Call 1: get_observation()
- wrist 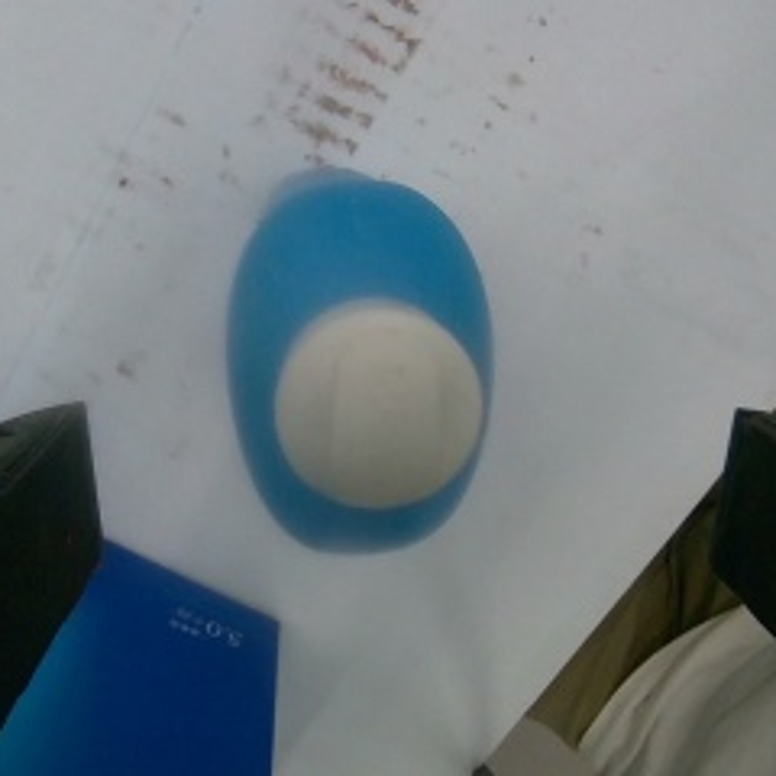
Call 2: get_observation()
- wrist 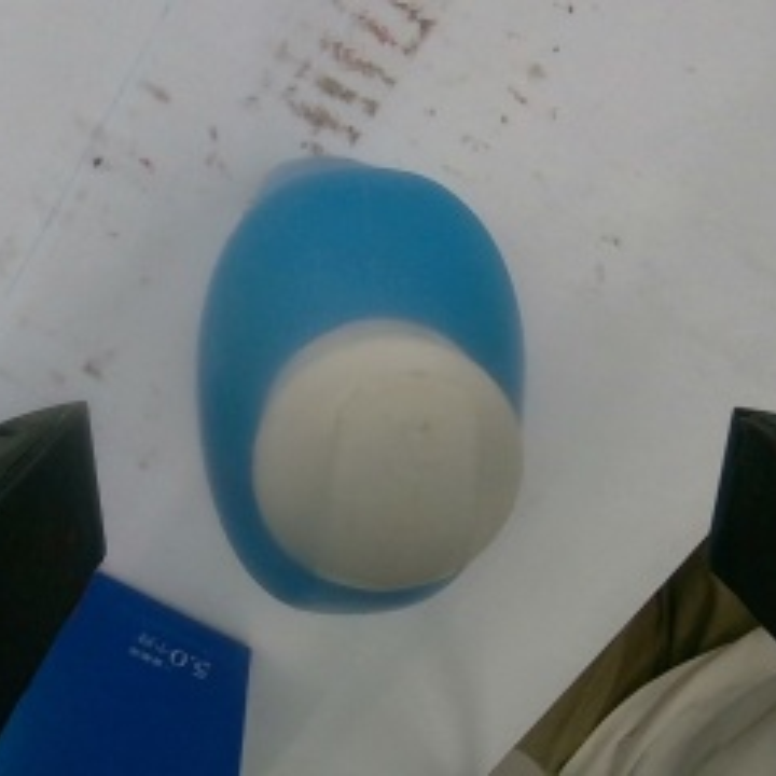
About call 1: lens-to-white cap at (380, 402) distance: 10cm.
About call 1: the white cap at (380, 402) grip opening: 3cm.
